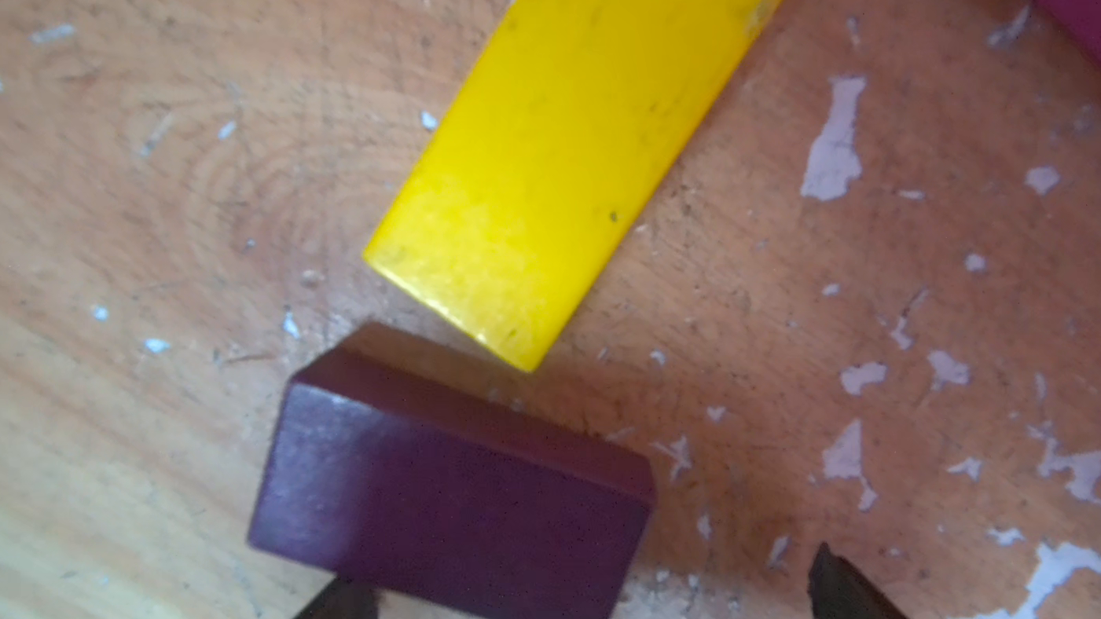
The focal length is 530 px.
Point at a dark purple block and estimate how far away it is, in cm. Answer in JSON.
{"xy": [425, 491], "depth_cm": 8.2}
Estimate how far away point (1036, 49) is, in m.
0.09
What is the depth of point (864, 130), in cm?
9.2
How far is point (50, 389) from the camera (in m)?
0.09
